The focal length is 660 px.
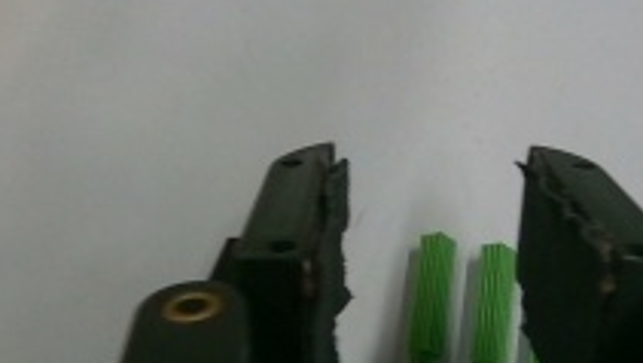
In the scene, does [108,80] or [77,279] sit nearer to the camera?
[77,279]

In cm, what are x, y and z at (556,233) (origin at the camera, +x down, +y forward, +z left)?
(0.7, 8.3, -3.0)

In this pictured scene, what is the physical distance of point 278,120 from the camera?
0.146 m

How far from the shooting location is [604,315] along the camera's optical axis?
0.069 m

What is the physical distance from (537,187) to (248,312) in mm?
44

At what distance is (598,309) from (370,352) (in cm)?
5.4

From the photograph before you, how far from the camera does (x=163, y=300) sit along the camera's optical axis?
7.2 cm

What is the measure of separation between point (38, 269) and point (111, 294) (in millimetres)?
15

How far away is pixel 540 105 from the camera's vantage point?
0.151 m

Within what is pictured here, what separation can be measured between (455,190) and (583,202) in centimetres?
5.7

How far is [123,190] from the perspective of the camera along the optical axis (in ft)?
0.442

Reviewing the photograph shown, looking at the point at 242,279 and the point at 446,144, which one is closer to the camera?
the point at 242,279

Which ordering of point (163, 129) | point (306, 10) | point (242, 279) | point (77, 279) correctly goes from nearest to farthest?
1. point (242, 279)
2. point (77, 279)
3. point (163, 129)
4. point (306, 10)

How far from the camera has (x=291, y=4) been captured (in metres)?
0.167

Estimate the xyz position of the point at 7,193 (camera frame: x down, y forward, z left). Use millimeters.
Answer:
(2, 134, 61)

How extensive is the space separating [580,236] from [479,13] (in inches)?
4.14

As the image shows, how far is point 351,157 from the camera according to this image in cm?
14.1

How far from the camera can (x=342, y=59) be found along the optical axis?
157 mm

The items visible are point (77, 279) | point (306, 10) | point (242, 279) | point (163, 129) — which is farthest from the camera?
point (306, 10)

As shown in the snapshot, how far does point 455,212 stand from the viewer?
134 mm

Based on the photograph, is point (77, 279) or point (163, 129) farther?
point (163, 129)

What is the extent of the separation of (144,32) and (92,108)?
25 millimetres

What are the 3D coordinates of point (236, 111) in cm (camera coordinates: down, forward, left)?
(-1.5, 14.7, 1.8)
